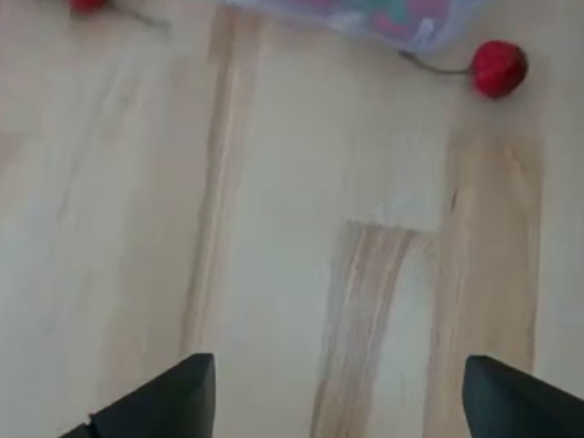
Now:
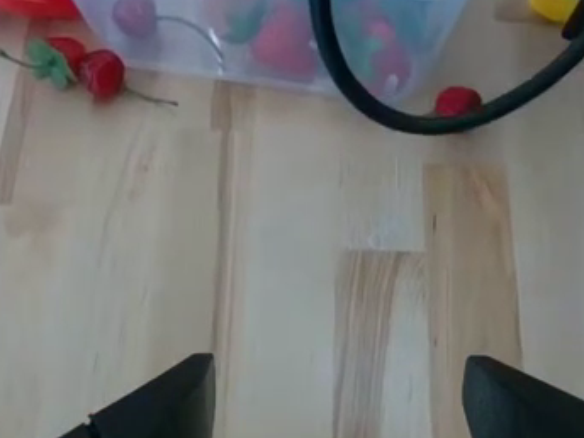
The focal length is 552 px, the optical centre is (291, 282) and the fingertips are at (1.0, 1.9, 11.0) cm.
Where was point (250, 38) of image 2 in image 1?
out of view
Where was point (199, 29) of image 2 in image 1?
out of view
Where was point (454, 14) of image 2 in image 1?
out of view
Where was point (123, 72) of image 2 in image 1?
out of view
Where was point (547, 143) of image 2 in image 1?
out of view
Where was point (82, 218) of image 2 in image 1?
[48, 152]
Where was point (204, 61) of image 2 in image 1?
out of view
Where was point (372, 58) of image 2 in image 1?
out of view
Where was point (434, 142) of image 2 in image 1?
[465, 105]
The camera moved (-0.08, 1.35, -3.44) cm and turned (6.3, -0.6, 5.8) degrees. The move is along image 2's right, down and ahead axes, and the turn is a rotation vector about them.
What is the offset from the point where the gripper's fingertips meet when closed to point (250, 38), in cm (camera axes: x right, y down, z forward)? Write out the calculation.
Same point in image 1: out of view, so can't triangulate
Estimated depth ≈ 25.6 cm
Right of the camera = (x - centre x) * depth / focal length = (250 - 291) * 25.6 / 552 = -1.9 cm
Down from the camera = (y - centre y) * depth / focal length = (38 - 282) * 25.6 / 552 = -11.3 cm
Offset = (right, down, depth) - fingertips = (-1.9, -11.3, 25.6) - (1.0, 1.9, 11.0) = (-2.9, -13.2, 14.6) cm
Between the fingers? no
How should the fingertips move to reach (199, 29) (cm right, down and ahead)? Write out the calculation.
Same point in image 1: out of view, so can't triangulate
Estimated depth ≈ 25.6 cm
Right of the camera = (x - centre x) * depth / focal length = (199 - 291) * 25.6 / 552 = -4.3 cm
Down from the camera = (y - centre y) * depth / focal length = (29 - 282) * 25.6 / 552 = -11.7 cm
Offset = (right, down, depth) - fingertips = (-4.3, -11.7, 25.6) - (1.0, 1.9, 11.0) = (-5.3, -13.6, 14.6) cm
Between the fingers? no
